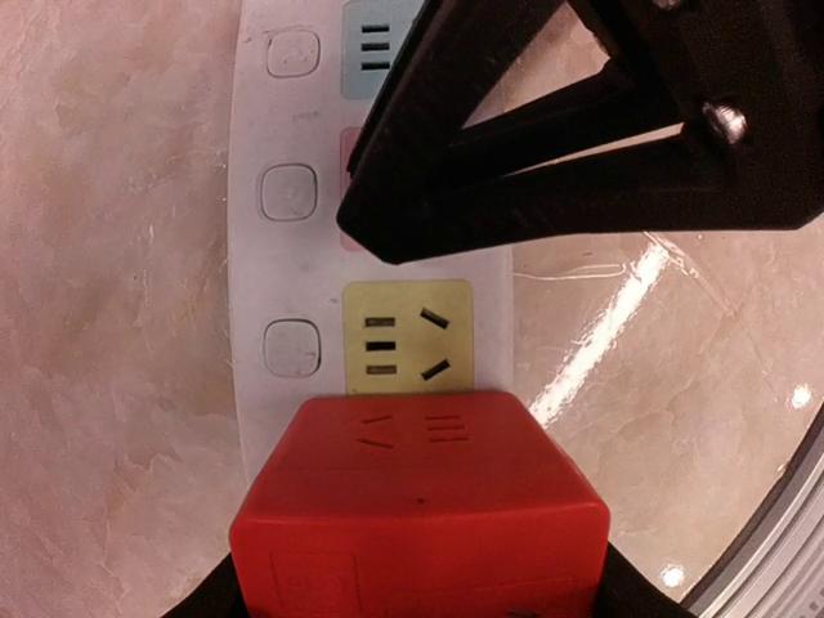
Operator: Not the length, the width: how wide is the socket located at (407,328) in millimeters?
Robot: About 33 mm across.
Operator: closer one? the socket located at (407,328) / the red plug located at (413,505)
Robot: The red plug.
